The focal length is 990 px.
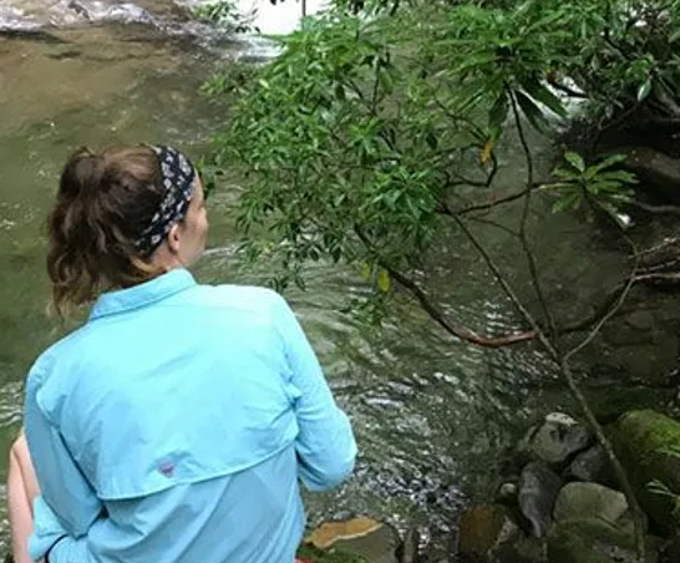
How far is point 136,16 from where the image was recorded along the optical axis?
1181 centimetres

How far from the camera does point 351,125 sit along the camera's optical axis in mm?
4205

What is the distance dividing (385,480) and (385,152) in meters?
2.01

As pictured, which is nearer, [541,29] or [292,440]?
[292,440]

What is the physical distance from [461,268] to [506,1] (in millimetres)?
2878

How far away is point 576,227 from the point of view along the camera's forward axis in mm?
7355

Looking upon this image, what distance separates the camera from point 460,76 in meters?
3.67

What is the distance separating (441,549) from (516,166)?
4089mm

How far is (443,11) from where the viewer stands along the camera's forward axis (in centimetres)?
470

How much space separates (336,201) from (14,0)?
360 inches

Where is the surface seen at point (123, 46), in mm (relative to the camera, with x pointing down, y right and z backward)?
(-2622, -2413, -11091)

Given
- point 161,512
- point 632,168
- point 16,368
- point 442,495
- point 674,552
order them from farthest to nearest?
point 632,168
point 16,368
point 442,495
point 674,552
point 161,512

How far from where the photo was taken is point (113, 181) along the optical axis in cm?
213

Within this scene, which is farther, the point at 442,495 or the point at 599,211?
the point at 599,211

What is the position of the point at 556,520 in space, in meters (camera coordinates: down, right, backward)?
(1.15, 1.04, -4.74)

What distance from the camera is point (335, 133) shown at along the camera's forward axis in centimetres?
425

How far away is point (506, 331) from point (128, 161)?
456 centimetres

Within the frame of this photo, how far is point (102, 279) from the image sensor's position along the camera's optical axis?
2233 millimetres

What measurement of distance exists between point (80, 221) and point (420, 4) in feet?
10.5

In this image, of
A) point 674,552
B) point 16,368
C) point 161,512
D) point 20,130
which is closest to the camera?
point 161,512

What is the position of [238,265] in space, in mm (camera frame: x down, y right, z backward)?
(-110, -718, -7012)

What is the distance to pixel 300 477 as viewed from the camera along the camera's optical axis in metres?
2.52
